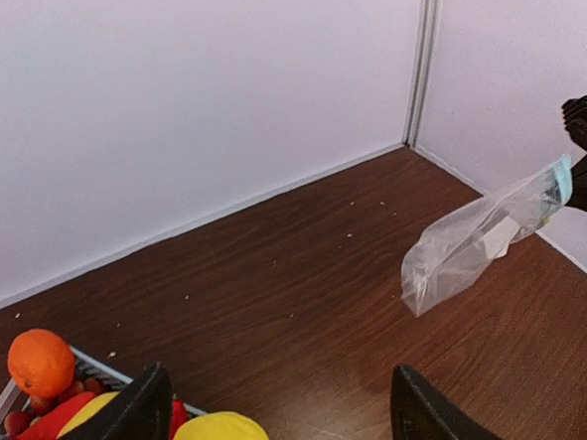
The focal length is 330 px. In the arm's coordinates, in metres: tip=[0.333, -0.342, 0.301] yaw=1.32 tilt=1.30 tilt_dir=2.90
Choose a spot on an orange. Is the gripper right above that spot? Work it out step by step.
Orange: pixel (41, 362)
Where the gripper would land: below the image
Error right in the image ≈ -0.236 m
Error up in the image ≈ 0.055 m
Image right, in the arm's axes = (cos(yaw), sin(yaw)) = (cos(1.32), sin(1.32)) = (0.248, 0.969)
Image up, in the arm's axes = (-sin(yaw), cos(yaw)) = (-0.969, 0.248)
Move = error right × image right + error up × image up = -0.236 × (0.248, 0.969) + 0.055 × (-0.969, 0.248) = (-0.112, -0.215) m
New position = tip + move = (0.333, -0.342) + (-0.112, -0.215) = (0.221, -0.557) m
Length of the move = √((-0.112)² + (-0.215)²) = 0.242 m
Lined up (within 0.02 m)? 0.242 ≥ 0.02, so no
